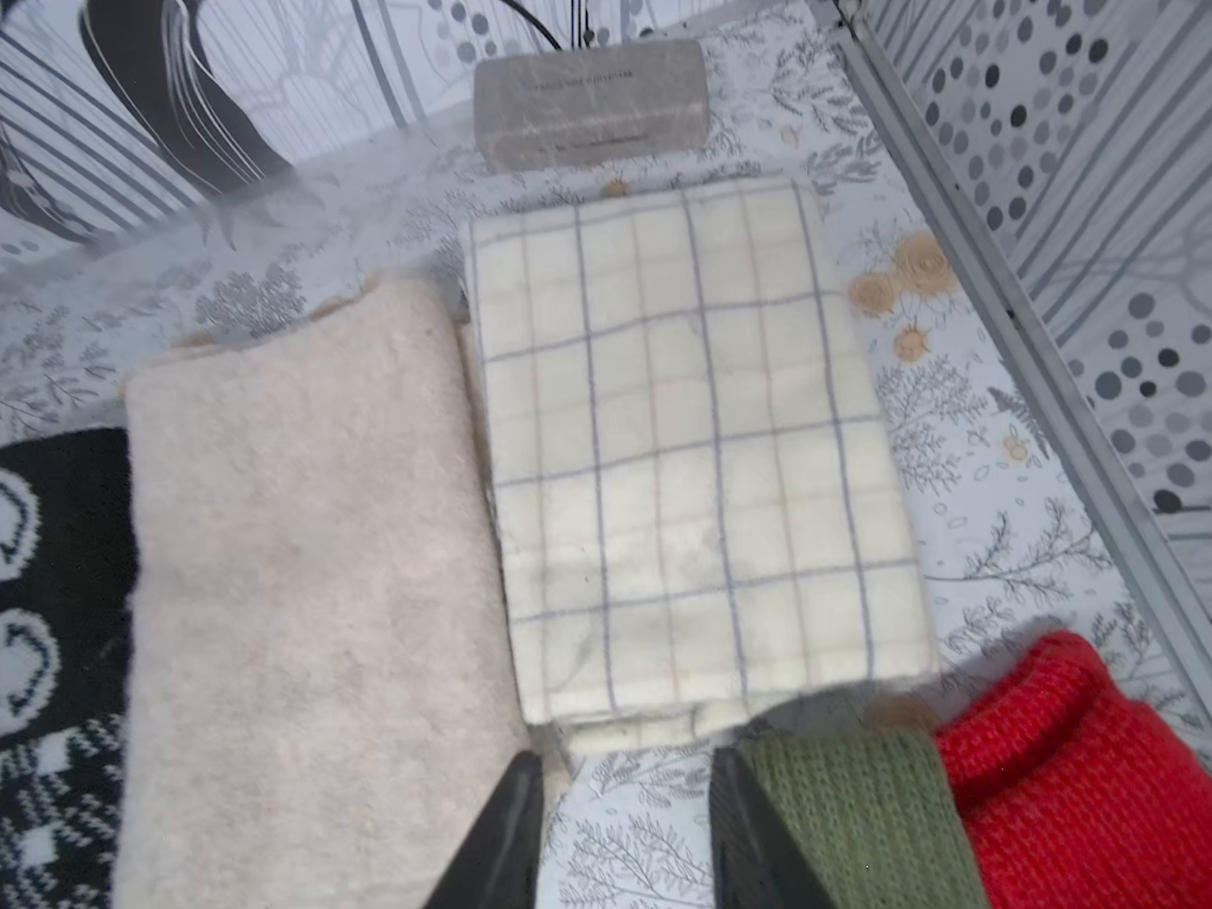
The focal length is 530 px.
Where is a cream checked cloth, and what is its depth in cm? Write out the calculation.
Location: (708, 552)
Endpoints: (654, 194), (735, 724)
Size in pixels = sqrt((735 - 654)^2 + (724 - 194)^2) = 536 px
Physical size: about 27.0 cm
Distance = focal length * physical size / size in pixels = 530 * 27.0 / 536 = 26.7 cm
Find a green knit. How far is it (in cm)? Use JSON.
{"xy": [862, 800], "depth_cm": 22.7}
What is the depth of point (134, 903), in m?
0.247
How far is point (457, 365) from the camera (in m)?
0.311
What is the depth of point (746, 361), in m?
0.280
